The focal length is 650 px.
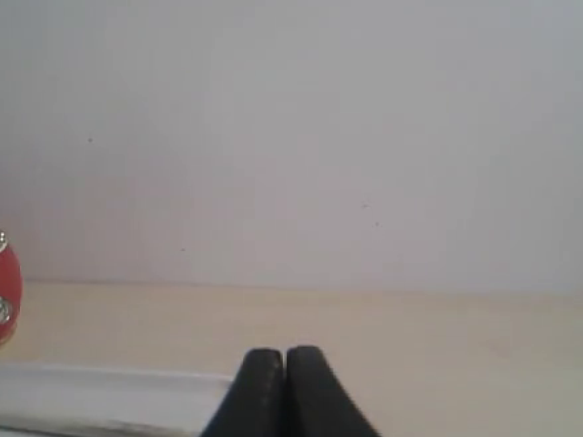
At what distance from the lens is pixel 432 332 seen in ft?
2.087

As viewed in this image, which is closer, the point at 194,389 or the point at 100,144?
the point at 194,389

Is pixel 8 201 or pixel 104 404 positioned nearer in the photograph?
pixel 104 404

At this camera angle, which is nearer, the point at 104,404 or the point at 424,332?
the point at 104,404

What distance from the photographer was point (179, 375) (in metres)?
0.543

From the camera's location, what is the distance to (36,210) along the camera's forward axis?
0.707 meters

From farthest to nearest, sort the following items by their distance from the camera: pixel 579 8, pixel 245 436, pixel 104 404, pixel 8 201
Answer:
pixel 8 201 > pixel 579 8 > pixel 104 404 > pixel 245 436

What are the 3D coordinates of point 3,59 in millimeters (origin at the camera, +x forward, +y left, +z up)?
(648, 287, 159)

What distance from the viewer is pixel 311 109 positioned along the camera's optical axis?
0.649m

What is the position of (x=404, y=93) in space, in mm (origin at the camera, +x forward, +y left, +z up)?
(640, -110, 121)

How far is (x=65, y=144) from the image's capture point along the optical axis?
67.7cm

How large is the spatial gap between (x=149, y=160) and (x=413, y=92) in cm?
27.6

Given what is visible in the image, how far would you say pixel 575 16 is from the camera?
61.0cm

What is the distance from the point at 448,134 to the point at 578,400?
267 millimetres

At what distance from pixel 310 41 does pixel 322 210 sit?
0.173 m

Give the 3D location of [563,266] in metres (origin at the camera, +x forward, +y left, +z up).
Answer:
(0.705, -0.287, -0.050)

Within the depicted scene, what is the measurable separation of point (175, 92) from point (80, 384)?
29.2 cm

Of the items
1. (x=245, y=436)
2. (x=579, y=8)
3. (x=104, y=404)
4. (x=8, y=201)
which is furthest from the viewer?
(x=8, y=201)

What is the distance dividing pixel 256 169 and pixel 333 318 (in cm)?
17.1

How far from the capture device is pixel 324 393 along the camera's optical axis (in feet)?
0.319

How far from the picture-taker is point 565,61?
0.624 meters

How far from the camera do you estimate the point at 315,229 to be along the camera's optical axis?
69.7 cm

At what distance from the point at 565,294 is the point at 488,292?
0.262ft
